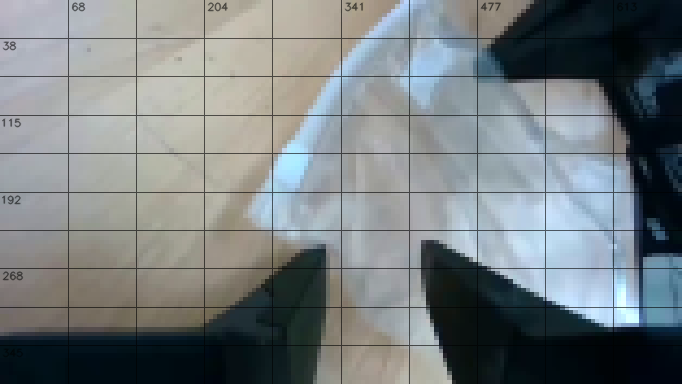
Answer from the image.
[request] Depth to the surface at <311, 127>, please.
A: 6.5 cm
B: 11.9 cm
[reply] B
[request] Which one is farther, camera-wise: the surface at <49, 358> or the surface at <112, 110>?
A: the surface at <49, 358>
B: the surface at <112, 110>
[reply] B
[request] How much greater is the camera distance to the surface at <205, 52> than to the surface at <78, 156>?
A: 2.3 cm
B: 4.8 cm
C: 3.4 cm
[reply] A
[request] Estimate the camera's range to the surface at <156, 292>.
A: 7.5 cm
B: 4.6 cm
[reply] A
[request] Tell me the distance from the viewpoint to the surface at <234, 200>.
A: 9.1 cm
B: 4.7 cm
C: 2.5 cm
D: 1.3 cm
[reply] A
